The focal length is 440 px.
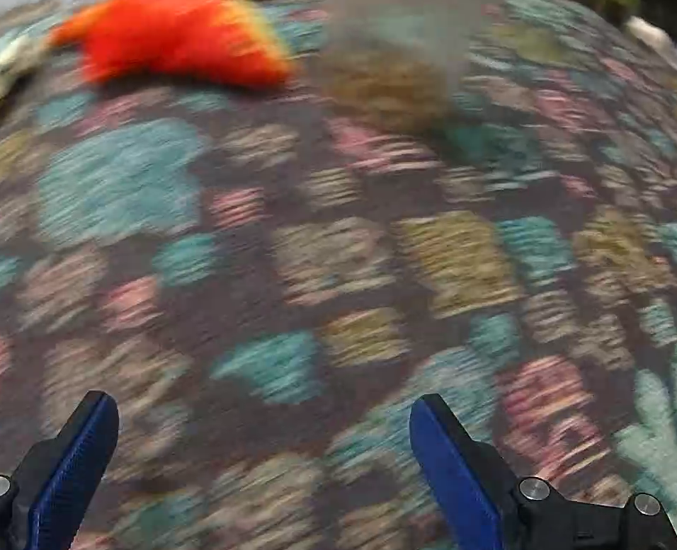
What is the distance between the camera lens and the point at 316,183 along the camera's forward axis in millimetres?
193

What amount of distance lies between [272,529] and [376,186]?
14.6 cm

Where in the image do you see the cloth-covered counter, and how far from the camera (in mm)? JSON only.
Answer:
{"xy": [266, 272], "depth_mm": 160}

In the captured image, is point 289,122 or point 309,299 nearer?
point 309,299

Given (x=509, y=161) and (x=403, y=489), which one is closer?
(x=403, y=489)

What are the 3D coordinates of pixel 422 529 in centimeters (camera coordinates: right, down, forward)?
(2.7, 7.3, 11.1)

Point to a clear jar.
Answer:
(401,39)

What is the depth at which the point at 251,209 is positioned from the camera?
0.18 meters

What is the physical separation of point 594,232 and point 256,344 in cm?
17.2

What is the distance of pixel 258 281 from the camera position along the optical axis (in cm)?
15.8

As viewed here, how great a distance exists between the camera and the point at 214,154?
200mm

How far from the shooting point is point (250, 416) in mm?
127

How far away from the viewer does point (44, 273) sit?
14.9cm

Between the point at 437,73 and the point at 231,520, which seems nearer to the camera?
the point at 231,520

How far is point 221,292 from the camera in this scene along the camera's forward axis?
0.15 meters

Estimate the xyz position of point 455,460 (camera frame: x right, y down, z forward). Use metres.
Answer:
(0.027, 0.039, 0.087)

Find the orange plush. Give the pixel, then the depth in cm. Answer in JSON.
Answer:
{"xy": [181, 39], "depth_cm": 22.4}

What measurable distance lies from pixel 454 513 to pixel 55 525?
0.08m

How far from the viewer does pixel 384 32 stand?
191mm

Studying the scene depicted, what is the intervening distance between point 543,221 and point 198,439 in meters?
0.18
